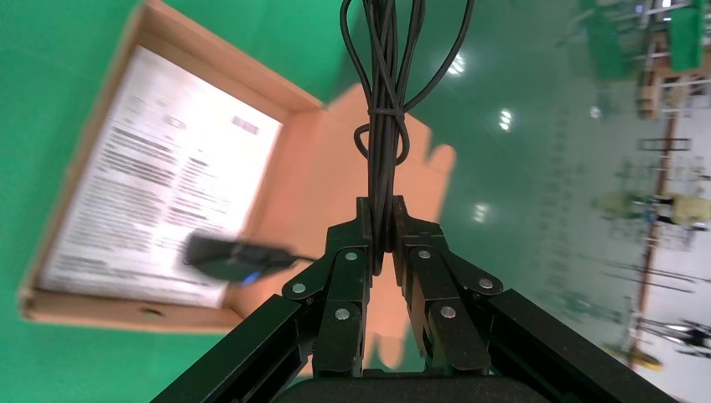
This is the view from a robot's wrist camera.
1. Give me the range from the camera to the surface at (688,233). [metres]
The range from the camera to the surface at (688,233) is 3.547 m.
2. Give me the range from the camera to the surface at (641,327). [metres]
The range from the camera to the surface at (641,327) is 3.685 m.
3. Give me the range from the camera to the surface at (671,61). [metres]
The range from the camera to the surface at (671,61) is 3.199 m.
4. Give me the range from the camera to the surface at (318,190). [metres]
The range from the camera to the surface at (318,190) is 0.390 m.
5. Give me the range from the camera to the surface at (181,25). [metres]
The range from the camera to the surface at (181,25) is 0.302 m.
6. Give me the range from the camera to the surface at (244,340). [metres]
The range from the camera to the surface at (244,340) is 0.082 m.
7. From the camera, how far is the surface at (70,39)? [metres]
The camera is separated from the surface at (70,39) by 0.281 m.
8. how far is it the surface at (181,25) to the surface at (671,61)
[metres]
The straight-line distance between the surface at (181,25) and the surface at (671,61) is 4.258 m.
